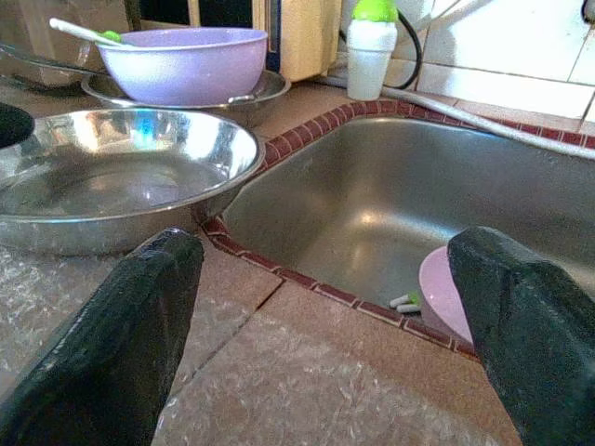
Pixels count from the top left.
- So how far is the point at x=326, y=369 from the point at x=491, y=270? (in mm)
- 67 mm
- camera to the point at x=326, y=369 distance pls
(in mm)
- 123 mm
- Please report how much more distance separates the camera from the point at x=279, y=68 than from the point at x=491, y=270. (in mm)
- 316 mm
